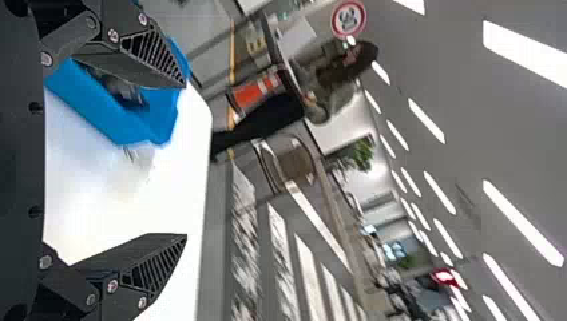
(1) Under 5400 mm from the camera, the surface at column 313, row 305?
Solution: Yep
(2) How far away from the viewer does the surface at column 201, row 117 sit?
Solution: Estimated at 800 mm.
(3) Give me the direct distance from the surface at column 201, row 117 to the surface at column 313, row 305.
Solution: They're about 3051 mm apart.
(4) How far does the surface at column 98, row 169 sit from the surface at column 112, row 181?
Solution: roughly 26 mm
